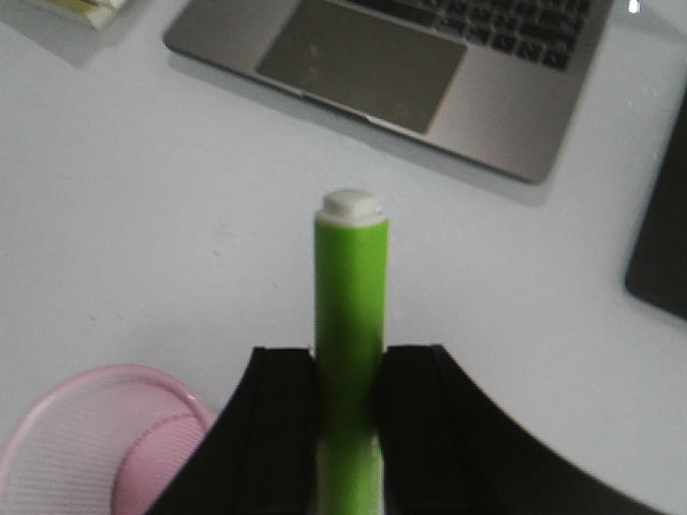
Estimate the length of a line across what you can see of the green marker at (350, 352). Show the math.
Physical size ≈ 1.4 cm
Edges: (316, 352), (382, 352)
Apparent size = 382 - 316 = 66 px
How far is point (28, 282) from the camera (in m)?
0.343
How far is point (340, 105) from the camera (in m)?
0.377
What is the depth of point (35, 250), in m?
0.353
